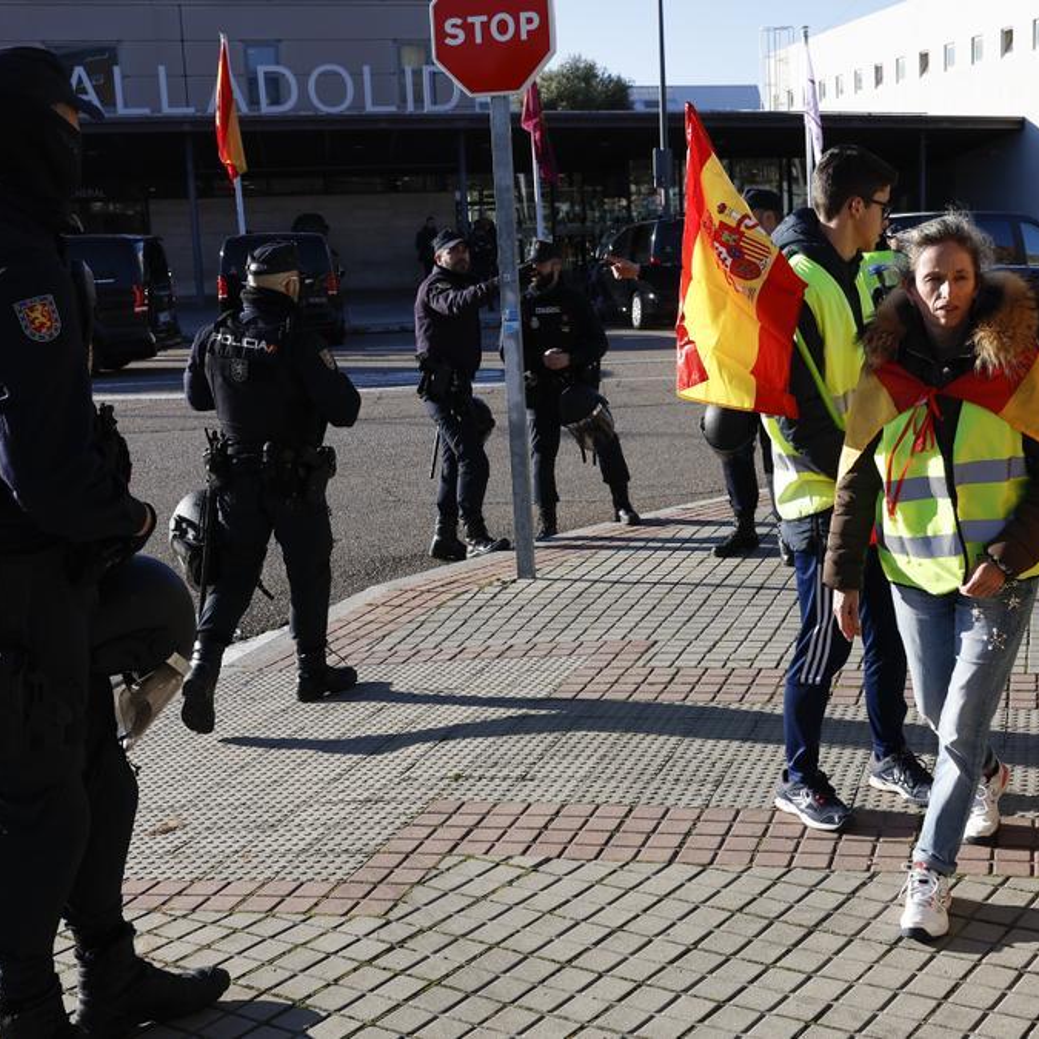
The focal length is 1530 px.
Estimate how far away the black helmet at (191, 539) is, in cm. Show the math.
Endpoints: (205, 488), (193, 589)
Physical span ~ 39.1 cm
Span in the image = sqrt((205 - 193)**2 + (589 - 488)**2) = 102 px
Distance from the camera = focal length * physical span / span in the image = 1530 * 39.1 / 102 = 586.5 cm
